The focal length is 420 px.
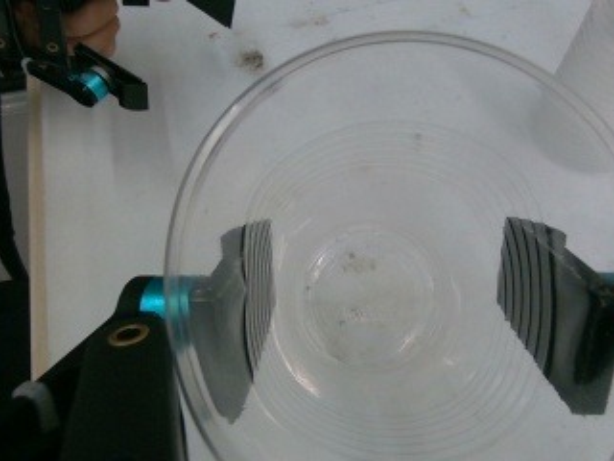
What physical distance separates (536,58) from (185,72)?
0.987 ft

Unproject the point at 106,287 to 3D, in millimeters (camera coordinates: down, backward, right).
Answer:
(33, -255, -117)

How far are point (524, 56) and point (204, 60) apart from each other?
0.278 m

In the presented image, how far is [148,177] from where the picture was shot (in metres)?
0.297

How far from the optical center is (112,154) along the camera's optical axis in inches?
12.23

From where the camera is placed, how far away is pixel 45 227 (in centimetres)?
28.1

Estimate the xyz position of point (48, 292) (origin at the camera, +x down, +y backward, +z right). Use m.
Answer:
(0.037, -0.256, -0.150)

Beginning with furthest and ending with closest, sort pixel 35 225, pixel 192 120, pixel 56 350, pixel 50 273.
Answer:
pixel 192 120 > pixel 35 225 > pixel 50 273 > pixel 56 350

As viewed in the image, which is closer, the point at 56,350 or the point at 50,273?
the point at 56,350

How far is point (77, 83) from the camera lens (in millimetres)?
237

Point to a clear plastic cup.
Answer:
(398, 289)

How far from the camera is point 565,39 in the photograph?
0.358m

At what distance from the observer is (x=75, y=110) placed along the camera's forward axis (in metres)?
0.337

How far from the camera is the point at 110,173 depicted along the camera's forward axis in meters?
0.301

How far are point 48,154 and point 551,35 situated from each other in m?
0.429

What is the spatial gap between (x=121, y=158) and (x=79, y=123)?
0.054 metres

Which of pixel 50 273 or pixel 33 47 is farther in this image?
pixel 50 273

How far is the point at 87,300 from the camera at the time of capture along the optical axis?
251 millimetres
